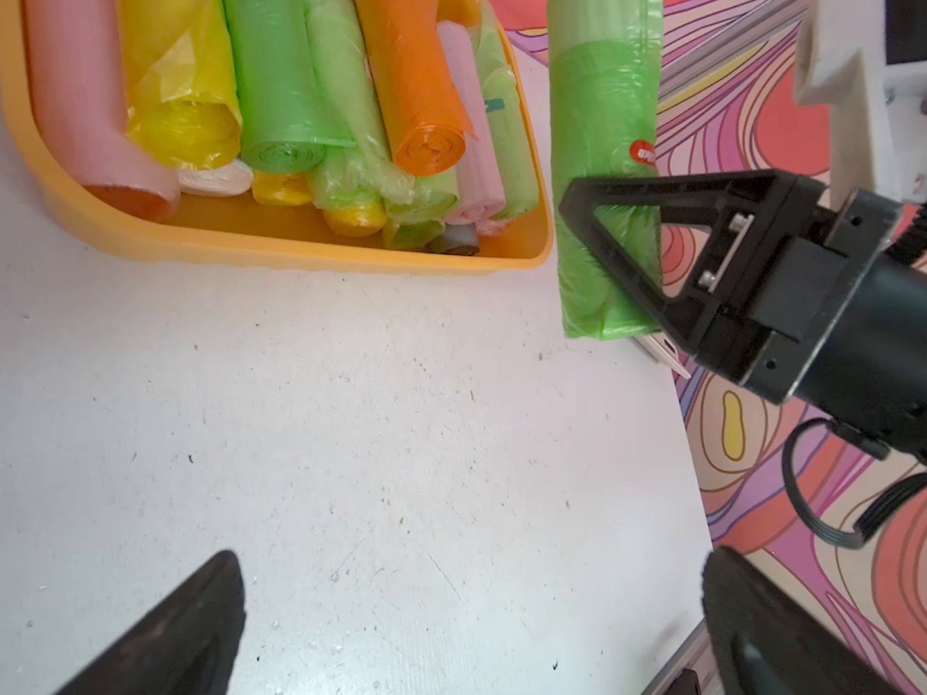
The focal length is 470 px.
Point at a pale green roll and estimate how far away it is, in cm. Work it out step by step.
Pixel: (487, 38)
Endpoints: (495, 15), (517, 218)
Size in pixels = sqrt((517 - 495)**2 + (218 - 15)**2) = 204 px
True size ~ 16.5 cm
Distance from the camera = focal length * true size / size in pixels = 470 * 16.5 / 204 = 38.0 cm
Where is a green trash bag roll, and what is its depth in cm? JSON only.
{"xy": [606, 9], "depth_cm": 19.4}
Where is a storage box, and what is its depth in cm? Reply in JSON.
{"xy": [265, 240], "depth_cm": 22.4}
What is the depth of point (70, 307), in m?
0.224
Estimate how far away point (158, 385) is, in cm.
24.2
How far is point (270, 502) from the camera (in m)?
0.266
